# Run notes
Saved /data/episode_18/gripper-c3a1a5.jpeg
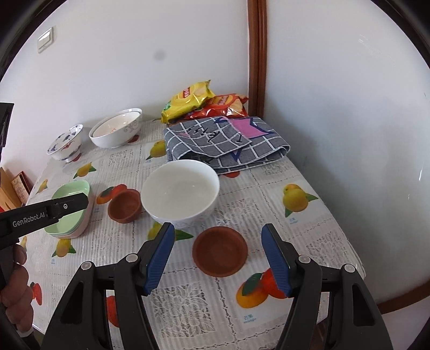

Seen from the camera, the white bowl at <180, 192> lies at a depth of 0.288 m.
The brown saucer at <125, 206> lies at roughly 0.271 m from the camera.
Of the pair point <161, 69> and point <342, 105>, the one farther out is point <161, 69>.
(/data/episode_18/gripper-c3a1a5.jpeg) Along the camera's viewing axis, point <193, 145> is 0.336 m out.
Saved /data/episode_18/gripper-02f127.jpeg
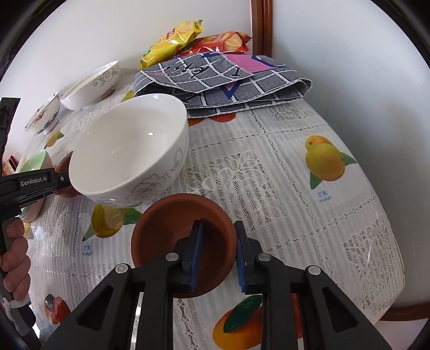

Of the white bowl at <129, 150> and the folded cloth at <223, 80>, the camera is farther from the folded cloth.
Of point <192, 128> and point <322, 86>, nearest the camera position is point <192, 128>.
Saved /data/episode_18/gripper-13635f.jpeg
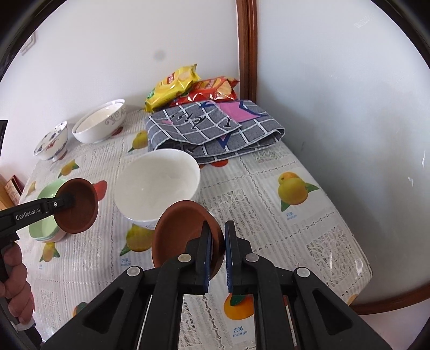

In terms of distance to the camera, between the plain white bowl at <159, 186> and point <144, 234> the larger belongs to the plain white bowl at <159, 186>.
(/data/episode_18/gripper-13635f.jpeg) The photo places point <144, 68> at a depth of 0.425 m.
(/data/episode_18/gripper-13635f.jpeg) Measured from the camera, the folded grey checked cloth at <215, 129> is 0.320 m away.
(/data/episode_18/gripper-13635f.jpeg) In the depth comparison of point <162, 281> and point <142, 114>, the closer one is point <162, 281>.
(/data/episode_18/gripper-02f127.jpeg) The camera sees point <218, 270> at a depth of 0.091 m.
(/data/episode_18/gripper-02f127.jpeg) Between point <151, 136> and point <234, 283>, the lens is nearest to point <234, 283>.
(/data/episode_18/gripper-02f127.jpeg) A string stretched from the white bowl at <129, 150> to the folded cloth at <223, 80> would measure 0.160 m.
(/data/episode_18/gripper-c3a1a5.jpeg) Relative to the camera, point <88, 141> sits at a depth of 0.500 m.
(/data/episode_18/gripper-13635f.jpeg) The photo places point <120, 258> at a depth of 0.189 m.
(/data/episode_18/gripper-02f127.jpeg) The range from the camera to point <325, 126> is 0.187 m.
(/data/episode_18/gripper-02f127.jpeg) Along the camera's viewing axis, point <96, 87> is 0.256 m out.
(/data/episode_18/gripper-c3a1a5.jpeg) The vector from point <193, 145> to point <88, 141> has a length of 0.506 m.
